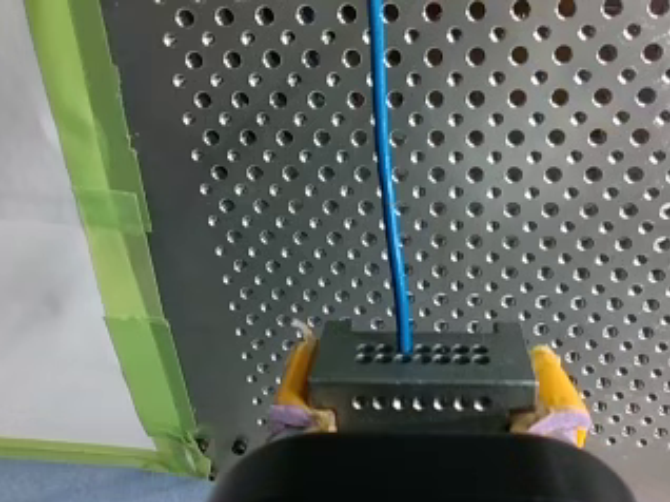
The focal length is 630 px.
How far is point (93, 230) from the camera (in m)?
0.380
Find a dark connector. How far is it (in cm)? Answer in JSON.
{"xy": [418, 365], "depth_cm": 11.7}
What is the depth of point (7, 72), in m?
0.335
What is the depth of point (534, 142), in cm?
32.0
